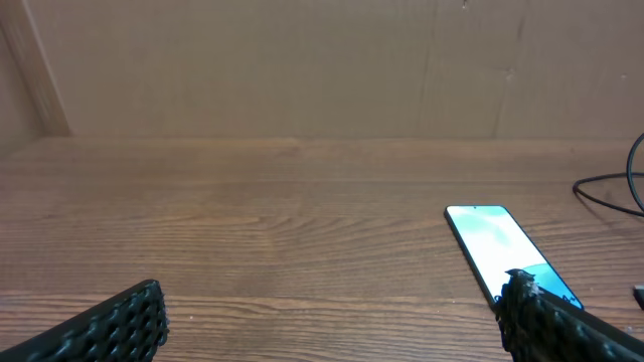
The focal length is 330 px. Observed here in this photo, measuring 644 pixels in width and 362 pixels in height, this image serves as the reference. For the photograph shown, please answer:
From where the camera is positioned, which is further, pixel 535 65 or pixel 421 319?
pixel 535 65

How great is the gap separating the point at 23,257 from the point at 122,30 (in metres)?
0.38

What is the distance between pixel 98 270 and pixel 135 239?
0.05 meters

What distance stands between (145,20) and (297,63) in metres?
0.26

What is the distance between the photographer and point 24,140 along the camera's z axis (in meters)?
0.61

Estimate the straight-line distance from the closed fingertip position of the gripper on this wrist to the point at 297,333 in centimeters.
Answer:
19.7

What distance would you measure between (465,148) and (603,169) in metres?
0.20

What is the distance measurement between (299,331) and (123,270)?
0.640 ft

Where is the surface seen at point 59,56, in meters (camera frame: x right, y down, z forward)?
(-0.454, -0.215, 0.558)

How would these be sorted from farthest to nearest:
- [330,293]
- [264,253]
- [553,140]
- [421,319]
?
[553,140]
[264,253]
[330,293]
[421,319]

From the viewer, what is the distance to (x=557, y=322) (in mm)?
72

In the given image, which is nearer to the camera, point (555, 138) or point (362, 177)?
point (362, 177)

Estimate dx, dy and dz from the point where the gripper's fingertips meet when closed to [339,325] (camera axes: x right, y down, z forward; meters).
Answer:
(0.015, 0.088, 0.180)

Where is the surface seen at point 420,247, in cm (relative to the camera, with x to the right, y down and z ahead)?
(10.6, 7.2, 35.6)

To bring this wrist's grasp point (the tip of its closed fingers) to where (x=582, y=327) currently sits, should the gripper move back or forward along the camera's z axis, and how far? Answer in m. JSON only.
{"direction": "back", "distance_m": 0.028}

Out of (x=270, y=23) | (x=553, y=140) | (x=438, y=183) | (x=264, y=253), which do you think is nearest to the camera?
(x=264, y=253)

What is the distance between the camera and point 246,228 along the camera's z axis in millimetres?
386

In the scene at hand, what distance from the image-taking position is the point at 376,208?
419 millimetres

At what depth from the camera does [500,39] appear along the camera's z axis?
53.5cm

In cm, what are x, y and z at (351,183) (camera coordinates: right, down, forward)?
(4.1, 0.3, 47.4)

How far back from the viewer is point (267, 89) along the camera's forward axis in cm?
58.2

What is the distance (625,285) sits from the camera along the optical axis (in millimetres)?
308

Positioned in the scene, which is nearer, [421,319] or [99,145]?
[421,319]

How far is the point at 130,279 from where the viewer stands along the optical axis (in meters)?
0.32

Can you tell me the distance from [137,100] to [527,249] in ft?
2.13

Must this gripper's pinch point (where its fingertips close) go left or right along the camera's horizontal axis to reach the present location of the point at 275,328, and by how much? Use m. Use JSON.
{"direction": "left", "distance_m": 0.039}

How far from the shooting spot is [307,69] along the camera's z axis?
56.4 cm
